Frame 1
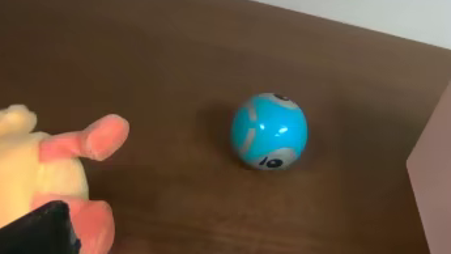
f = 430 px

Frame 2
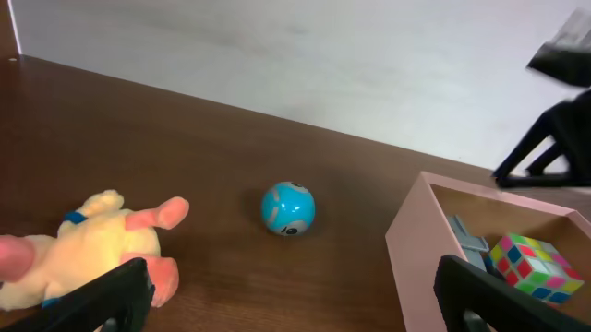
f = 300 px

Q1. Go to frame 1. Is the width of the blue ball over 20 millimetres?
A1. yes

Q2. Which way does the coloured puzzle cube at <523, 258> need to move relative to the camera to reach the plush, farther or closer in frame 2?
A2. closer

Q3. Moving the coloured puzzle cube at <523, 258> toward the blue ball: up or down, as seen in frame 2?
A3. up

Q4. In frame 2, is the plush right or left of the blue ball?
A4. left

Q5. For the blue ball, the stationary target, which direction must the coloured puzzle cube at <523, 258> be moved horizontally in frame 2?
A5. left

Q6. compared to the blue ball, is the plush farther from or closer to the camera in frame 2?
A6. closer

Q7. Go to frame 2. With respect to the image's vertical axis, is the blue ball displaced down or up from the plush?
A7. up

